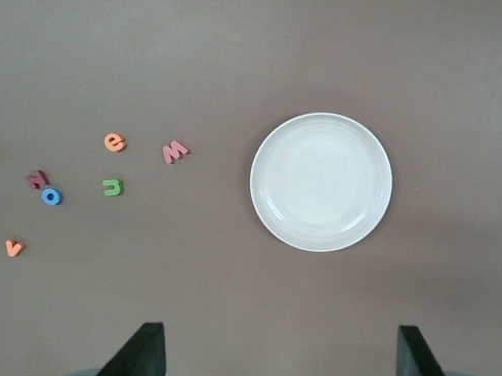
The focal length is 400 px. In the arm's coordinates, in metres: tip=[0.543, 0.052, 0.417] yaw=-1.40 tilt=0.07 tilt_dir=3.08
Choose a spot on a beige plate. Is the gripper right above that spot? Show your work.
Beige plate: at (322, 181)
Going straight down, the gripper lands at: (305, 178)
Error right in the image: about 0.024 m
Error up in the image: about -0.006 m
Image right, in the arm's axes = (cos(yaw), sin(yaw)) = (cos(-1.40), sin(-1.40)) = (0.170, -0.985)
Image up, in the arm's axes = (-sin(yaw), cos(yaw)) = (0.985, 0.170)
Move = error right * image right + error up * image up = 0.024 * (0.170, -0.985) + (-0.006) * (0.985, 0.170) = (-0.002, -0.025) m
Goal = tip + move = (0.543, 0.052) + (-0.002, -0.025) = (0.541, 0.027) m
Length of the move = sqrt((-0.002)^2 + (-0.025)^2) = 0.025 m
Lined up (within 0.02 m)? 0.025 >= 0.02, so no
